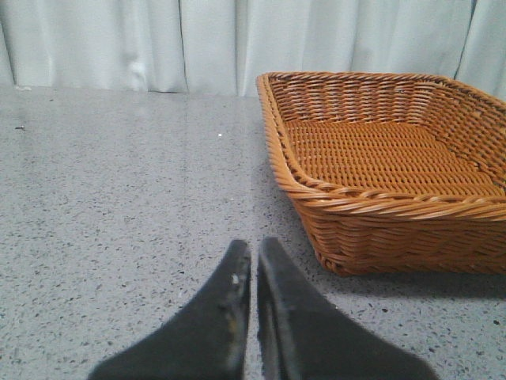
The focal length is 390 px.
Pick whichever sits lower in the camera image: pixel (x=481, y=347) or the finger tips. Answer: Pixel (x=481, y=347) is lower in the camera image.
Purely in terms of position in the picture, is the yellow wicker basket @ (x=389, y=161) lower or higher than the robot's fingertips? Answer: The yellow wicker basket @ (x=389, y=161) is higher in the picture.
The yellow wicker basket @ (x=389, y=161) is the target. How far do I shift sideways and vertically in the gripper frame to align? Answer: The sideways and vertical offset from the gripper's axis to the yellow wicker basket @ (x=389, y=161) is 13.5 centimeters right and 4.9 centimeters down.
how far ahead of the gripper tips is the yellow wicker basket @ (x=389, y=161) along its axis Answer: Roughly 25.7 centimeters.
